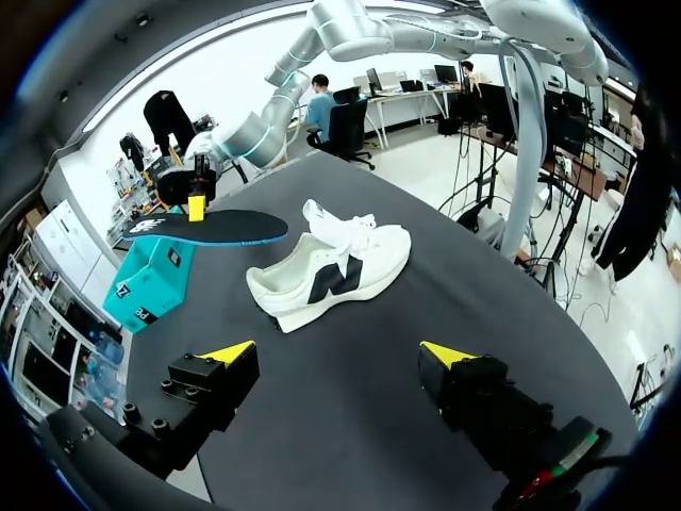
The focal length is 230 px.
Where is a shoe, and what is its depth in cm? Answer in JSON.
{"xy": [351, 260], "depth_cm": 35.2}
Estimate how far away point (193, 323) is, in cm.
45.2
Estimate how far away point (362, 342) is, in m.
0.33
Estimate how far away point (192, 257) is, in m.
0.67
